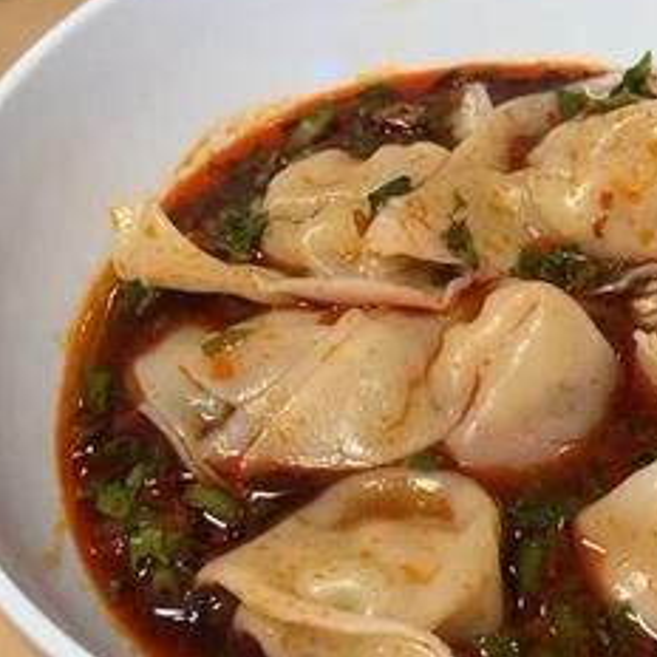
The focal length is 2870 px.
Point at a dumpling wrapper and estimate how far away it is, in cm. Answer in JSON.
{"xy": [383, 383], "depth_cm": 45.2}
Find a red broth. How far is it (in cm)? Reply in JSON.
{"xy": [536, 516], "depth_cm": 43.6}
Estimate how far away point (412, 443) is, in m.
0.45
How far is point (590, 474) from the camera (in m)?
0.45
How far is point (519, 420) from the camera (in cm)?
44.6
